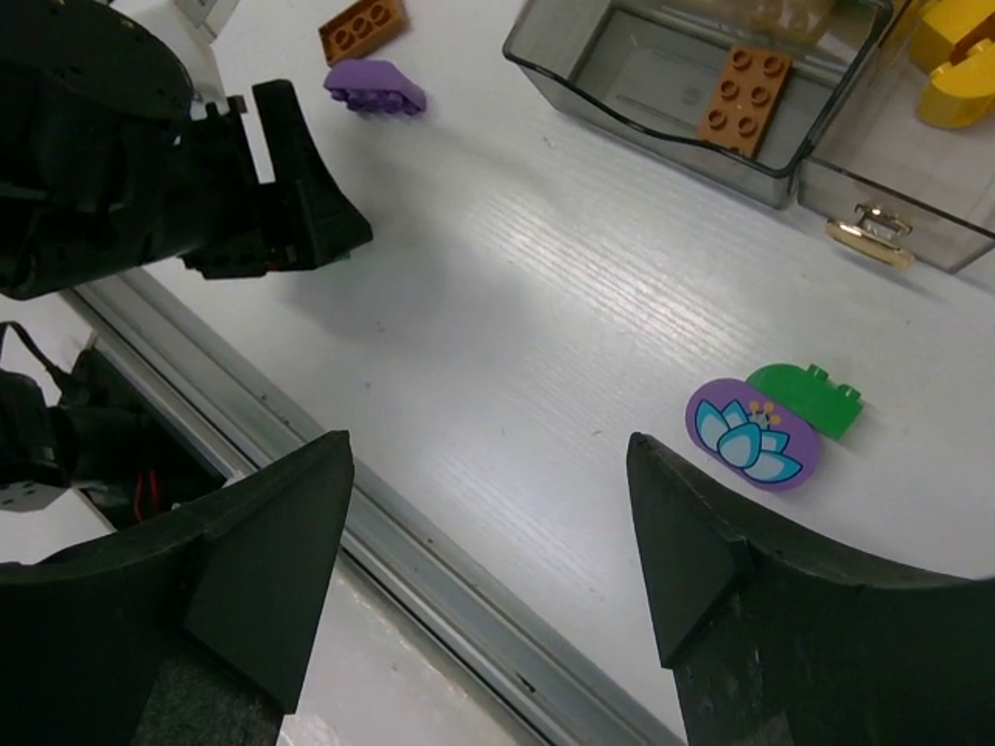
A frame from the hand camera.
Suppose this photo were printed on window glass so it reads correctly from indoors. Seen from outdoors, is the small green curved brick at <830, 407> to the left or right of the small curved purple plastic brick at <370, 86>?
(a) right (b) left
b
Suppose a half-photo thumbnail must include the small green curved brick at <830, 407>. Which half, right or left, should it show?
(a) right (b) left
a
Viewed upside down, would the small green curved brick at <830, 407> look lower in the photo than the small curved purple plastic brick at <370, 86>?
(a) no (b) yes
a
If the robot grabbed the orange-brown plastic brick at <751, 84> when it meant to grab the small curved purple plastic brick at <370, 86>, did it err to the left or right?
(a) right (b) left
a
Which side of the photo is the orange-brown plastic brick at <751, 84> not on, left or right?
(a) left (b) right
a
